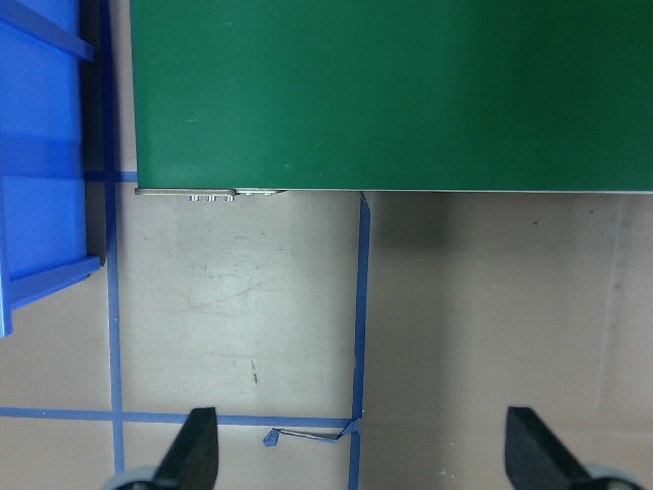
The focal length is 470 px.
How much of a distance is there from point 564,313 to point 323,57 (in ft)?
1.073

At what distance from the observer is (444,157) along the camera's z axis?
1.205ft

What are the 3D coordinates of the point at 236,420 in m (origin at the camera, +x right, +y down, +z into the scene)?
(-0.093, 0.174, 0.475)

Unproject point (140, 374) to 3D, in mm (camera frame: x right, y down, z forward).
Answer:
(-187, 126, 469)

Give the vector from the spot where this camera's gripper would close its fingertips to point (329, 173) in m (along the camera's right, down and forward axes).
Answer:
(-0.013, -0.115, 0.210)

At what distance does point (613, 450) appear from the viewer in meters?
0.477

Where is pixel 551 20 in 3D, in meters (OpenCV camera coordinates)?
(0.167, -0.169, 0.353)

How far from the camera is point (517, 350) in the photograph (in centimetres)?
46.3

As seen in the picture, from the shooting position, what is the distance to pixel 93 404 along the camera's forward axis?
1.555ft

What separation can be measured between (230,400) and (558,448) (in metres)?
0.400

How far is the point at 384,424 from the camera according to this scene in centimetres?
47.5

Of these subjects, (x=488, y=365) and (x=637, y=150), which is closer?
(x=637, y=150)

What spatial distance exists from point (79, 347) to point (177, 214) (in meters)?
0.166

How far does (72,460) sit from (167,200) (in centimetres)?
28.7

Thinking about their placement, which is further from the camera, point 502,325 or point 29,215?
point 502,325

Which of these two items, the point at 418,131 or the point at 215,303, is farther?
the point at 215,303

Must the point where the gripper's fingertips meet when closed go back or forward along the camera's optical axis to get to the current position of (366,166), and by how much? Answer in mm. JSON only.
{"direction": "forward", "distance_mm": 209}

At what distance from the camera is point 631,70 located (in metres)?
0.357

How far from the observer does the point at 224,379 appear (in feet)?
1.541

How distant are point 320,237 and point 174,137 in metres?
0.158

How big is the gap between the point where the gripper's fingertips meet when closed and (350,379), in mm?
317

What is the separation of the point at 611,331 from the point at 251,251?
358 millimetres

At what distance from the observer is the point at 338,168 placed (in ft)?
1.212

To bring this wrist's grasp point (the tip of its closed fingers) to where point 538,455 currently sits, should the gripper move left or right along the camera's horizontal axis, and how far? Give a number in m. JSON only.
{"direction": "right", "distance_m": 0.042}

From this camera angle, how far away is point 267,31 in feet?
1.169
